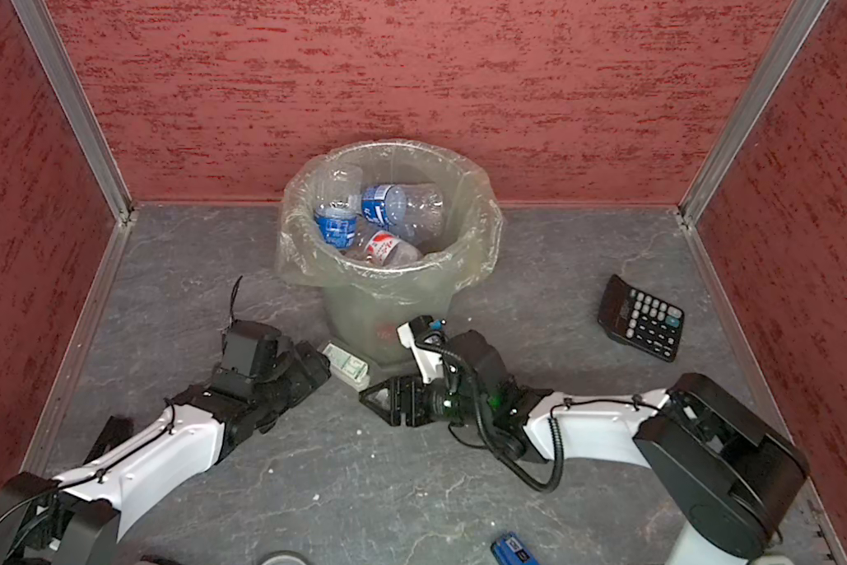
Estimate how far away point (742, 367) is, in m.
1.03
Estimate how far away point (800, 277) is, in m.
0.95
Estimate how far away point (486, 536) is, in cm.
83.6
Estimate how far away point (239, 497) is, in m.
0.87
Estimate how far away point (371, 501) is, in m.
0.86
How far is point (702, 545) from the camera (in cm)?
55.4
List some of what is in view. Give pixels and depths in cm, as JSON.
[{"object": "clear plastic bin liner", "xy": [464, 244], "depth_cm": 80.1}, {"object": "black calculator", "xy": [658, 324], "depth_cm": 103.9}]
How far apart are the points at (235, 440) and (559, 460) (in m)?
0.34
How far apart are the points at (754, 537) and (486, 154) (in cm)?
82.2
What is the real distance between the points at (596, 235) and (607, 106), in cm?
25.8
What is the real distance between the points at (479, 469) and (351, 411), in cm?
21.6
